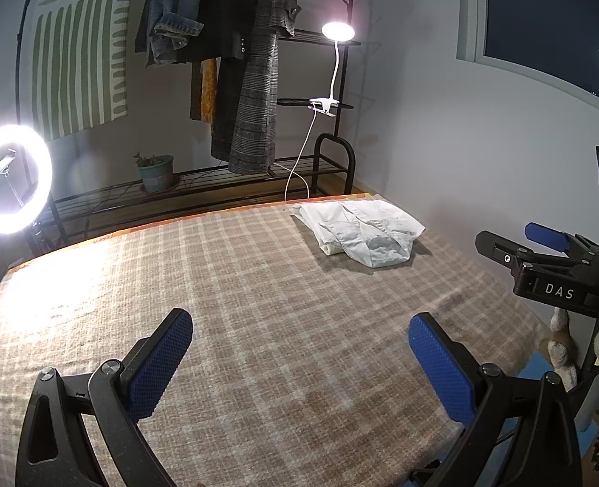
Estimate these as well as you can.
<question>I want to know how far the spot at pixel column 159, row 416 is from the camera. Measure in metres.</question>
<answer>Roughly 0.227 metres.</answer>
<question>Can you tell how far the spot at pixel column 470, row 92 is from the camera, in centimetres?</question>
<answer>Roughly 79.8 centimetres.</answer>
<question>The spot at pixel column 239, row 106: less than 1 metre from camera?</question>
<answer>Yes.</answer>
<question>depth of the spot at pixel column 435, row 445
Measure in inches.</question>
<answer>Roughly 8.5 inches.</answer>
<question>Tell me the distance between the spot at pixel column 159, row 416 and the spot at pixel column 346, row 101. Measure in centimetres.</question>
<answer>Roughly 170.9 centimetres.</answer>
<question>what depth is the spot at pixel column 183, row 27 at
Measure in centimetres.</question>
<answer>Roughly 44.0 centimetres.</answer>
